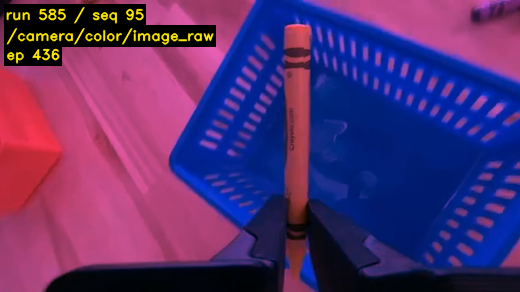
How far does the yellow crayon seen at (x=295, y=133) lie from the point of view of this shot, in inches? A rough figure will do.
4 inches

